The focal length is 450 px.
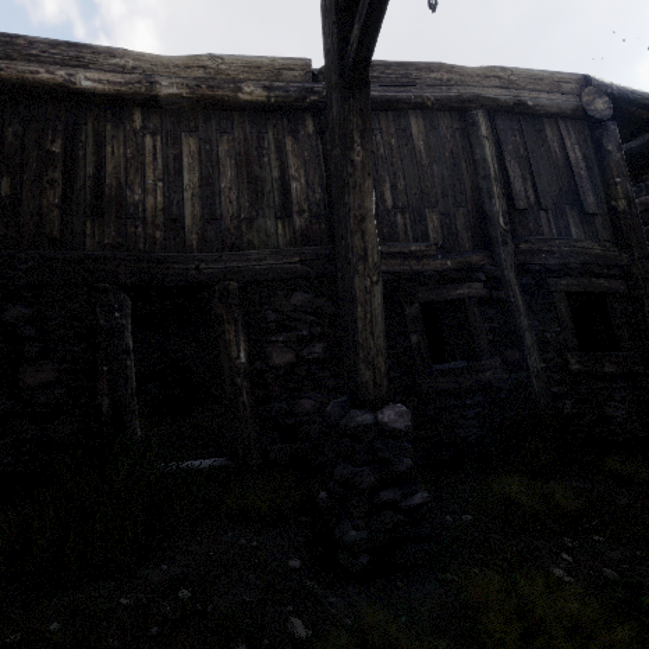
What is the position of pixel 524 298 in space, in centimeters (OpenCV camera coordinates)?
(290, -39, 678)

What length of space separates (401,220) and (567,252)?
2729mm

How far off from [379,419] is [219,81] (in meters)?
5.08

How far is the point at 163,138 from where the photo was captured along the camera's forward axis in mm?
5711

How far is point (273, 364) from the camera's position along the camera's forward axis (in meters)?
5.62

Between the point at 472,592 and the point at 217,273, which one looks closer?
the point at 472,592

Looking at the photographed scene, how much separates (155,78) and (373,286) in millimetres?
4448

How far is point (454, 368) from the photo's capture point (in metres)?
6.31

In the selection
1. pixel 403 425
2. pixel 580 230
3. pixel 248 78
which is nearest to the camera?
pixel 403 425

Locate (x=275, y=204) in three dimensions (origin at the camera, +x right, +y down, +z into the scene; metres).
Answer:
(-0.69, -1.65, 5.99)

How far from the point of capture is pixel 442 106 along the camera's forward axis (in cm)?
686

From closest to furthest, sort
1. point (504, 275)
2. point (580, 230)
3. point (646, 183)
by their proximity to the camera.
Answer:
1. point (504, 275)
2. point (580, 230)
3. point (646, 183)

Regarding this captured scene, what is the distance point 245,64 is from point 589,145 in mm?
5683

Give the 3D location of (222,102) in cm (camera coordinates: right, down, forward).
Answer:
(-142, -306, 593)

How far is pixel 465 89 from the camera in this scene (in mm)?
7007

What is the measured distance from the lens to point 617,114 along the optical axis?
8.24m

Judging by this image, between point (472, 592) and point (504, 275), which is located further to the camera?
point (504, 275)

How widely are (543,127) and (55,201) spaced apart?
291 inches

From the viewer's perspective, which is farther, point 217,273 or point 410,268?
point 410,268

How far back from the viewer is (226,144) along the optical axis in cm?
594

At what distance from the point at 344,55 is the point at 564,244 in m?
5.07

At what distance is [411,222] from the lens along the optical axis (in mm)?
6534

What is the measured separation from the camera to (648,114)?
8.08 m
